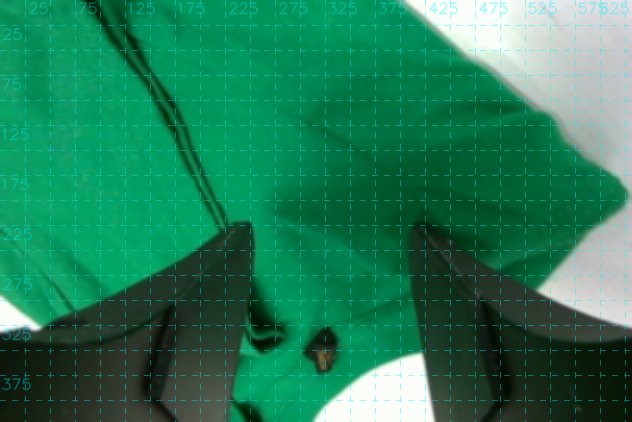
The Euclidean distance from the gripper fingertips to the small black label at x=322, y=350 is 7.8 centimetres.
